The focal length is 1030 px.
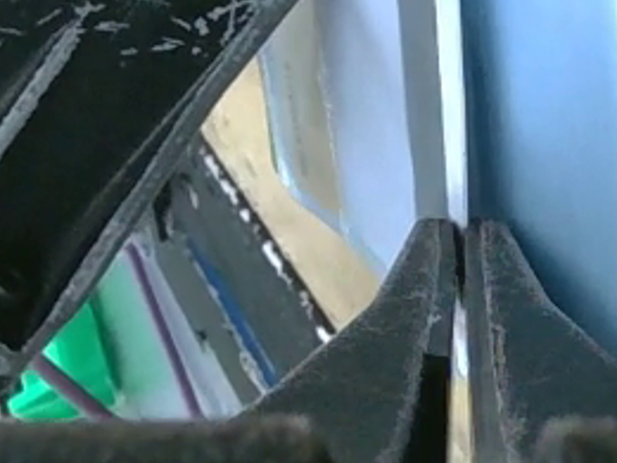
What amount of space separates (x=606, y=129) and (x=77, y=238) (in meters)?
0.093

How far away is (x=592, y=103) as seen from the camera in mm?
112

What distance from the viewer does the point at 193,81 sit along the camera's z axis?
0.539 feet

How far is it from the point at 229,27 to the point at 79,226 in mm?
40

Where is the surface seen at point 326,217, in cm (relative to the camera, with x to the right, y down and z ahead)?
(0.4, -0.3, 21.3)

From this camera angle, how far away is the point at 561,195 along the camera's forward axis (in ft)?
0.412

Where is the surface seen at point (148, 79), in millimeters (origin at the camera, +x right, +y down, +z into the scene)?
(-24, -24, 163)

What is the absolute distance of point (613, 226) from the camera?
11.7 cm

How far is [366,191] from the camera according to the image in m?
0.184

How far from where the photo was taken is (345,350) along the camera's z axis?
96mm

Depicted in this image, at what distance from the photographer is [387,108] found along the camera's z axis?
16.2cm

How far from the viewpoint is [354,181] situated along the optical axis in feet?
0.619

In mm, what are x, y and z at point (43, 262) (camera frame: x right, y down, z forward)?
(-41, 4, 174)

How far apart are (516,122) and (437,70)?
0.017 meters

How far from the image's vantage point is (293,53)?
19.8 centimetres

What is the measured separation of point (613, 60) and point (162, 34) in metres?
0.077

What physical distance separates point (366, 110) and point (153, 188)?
36mm
